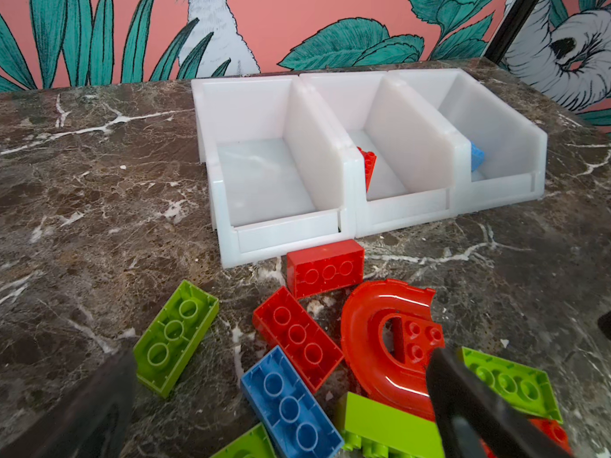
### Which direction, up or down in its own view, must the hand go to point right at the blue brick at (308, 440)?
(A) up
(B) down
B

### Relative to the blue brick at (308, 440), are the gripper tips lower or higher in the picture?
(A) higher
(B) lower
A

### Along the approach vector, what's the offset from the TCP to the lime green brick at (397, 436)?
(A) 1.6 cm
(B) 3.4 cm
B

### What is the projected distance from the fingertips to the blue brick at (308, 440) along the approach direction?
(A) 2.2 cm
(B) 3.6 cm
B

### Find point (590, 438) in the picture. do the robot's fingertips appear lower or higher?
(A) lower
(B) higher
B

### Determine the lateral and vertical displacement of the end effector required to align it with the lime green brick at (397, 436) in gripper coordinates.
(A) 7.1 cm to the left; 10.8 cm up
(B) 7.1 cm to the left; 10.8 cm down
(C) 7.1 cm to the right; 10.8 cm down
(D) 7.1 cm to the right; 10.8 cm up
C

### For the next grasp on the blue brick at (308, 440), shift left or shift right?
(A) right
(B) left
A

